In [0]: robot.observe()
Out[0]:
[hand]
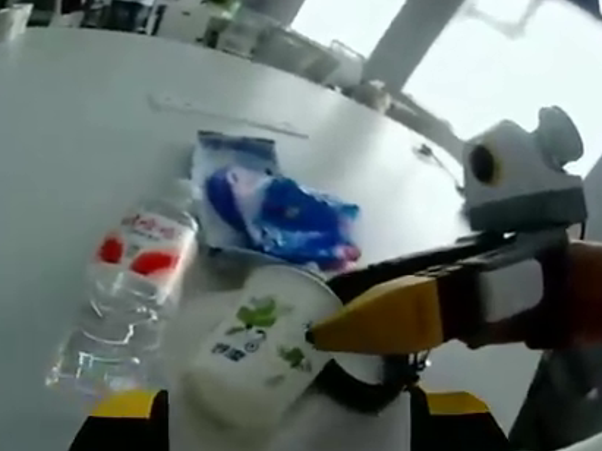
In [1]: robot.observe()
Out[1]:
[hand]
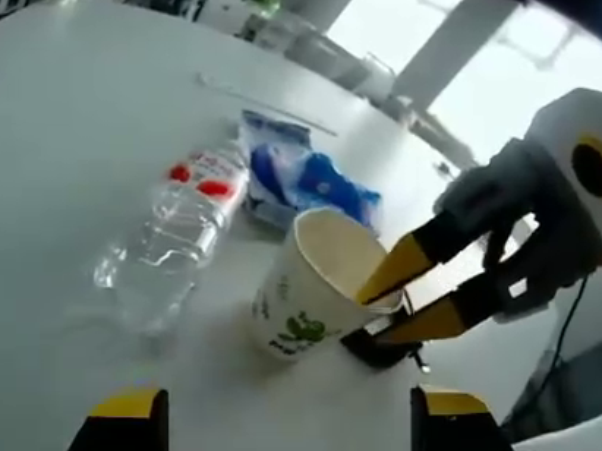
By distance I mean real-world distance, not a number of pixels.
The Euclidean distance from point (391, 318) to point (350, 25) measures 4.419 m.
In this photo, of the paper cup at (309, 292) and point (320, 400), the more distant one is point (320, 400).
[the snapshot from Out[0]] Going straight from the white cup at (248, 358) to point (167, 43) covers 0.937 m.
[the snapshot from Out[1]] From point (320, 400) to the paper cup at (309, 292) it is 0.091 m.
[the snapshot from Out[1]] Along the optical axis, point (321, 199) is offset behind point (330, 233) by 0.136 m.
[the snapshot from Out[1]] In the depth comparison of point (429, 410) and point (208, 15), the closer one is point (429, 410).
